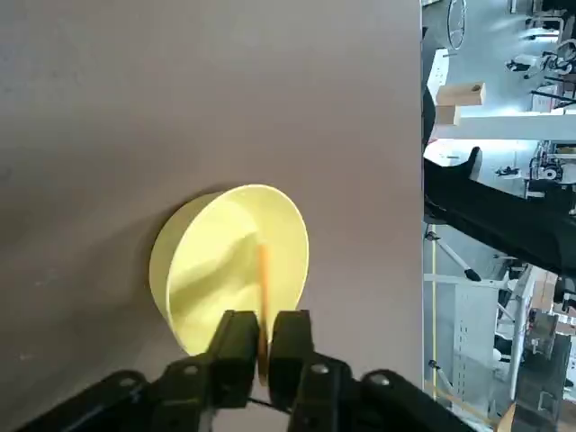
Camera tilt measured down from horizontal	41 deg
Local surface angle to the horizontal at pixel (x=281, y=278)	66 deg
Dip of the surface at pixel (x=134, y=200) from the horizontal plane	0 deg
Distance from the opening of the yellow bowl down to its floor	4.4 cm
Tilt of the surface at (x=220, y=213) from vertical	83 deg
